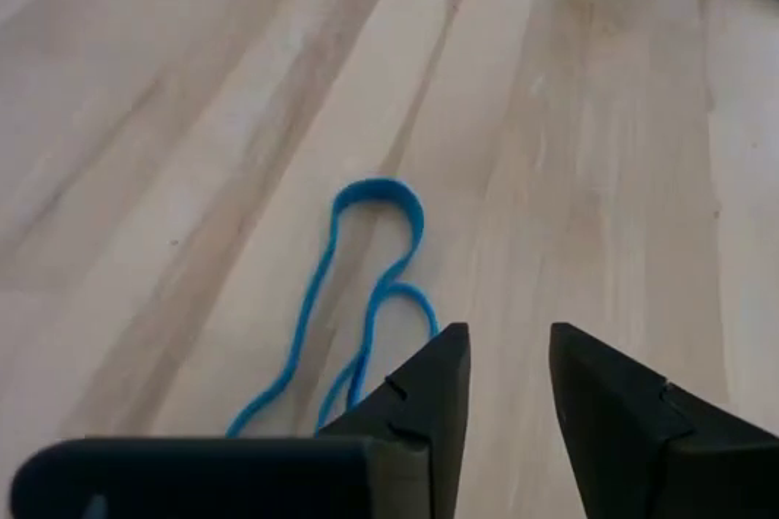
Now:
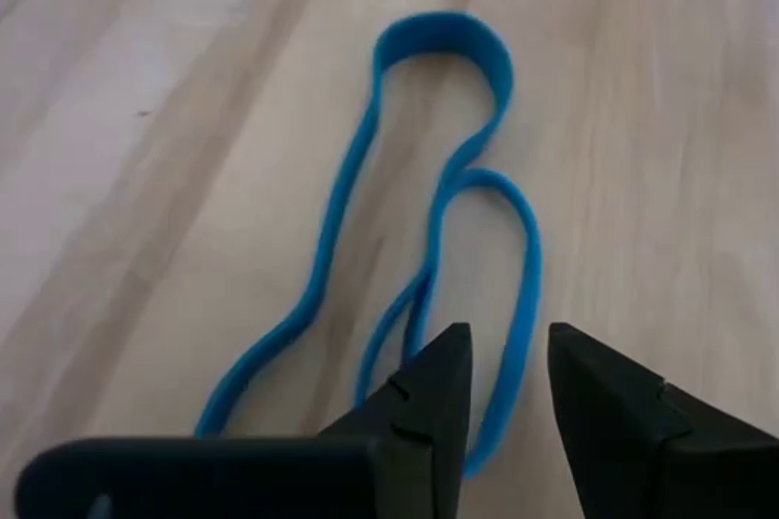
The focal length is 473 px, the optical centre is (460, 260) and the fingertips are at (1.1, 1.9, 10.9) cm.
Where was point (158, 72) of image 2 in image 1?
[183, 213]
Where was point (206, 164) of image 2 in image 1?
[217, 277]
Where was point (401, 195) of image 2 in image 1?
[348, 298]
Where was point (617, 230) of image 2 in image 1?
[491, 322]
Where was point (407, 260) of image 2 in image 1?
[351, 343]
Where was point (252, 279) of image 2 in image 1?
[248, 356]
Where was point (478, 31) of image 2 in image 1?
[403, 189]
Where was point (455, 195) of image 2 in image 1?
[385, 297]
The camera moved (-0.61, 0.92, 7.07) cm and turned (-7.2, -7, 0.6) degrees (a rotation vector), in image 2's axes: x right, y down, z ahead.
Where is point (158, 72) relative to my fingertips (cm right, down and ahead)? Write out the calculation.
In image 1: (183, 213)
Lens distortion: small
With the camera's turn undone = (183, 213) rotated by (7.2, 7, -0.6) degrees = (251, 159)
Shift in x = 251 - 158 = 93 px
Pixels from centre = 251 - 460 = -209 px
Depth = (focal length * move right - pixels from centre * move ahead) / shift = (473 * (-0.61) - (-209) * 7.07) / 93 = (-288.53 - (-1477.63)) / 93 = 1189.1 / 93 = 12.8 cm
Right of the camera ≈ -8.3 cm
Down from the camera ≈ -5.2 cm
From the fingertips = (right, down, depth) - fingertips = (-8.3, -5.2, 12.8) - (1.1, 1.9, 10.9) = (-9.4, -7.1, 1.9) cm
Would the fingertips close on that exact spot? no
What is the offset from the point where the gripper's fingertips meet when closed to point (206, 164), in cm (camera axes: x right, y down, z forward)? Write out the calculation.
In image 1: (217, 277)
Lens distortion: small
With the camera's turn undone = (217, 277) rotated by (7.2, 7, -0.6) degrees = (285, 220)
Shift in x = 285 - 206 = 79 px
Pixels from centre = 285 - 460 = -175 px
Depth = (focal length * move right - pixels from centre * move ahead) / shift = (473 * (-0.61) - (-175) * 7.07) / 79 = (-288.53 - (-1237.25)) / 79 = 948.72 / 79 = 12.0 cm
Right of the camera = (x - centre x) * depth / focal length = (206 - 460) * 12.0 / 473 = -6.4 cm
Down from the camera = (y - centre y) * depth / focal length = (164 - 260) * 12.0 / 473 = -2.4 cm
From the fingertips = (right, down, depth) - fingertips = (-6.4, -2.4, 12.0) - (1.1, 1.9, 10.9) = (-7.5, -4.3, 1.1) cm
Would the fingertips close on that exact spot? no
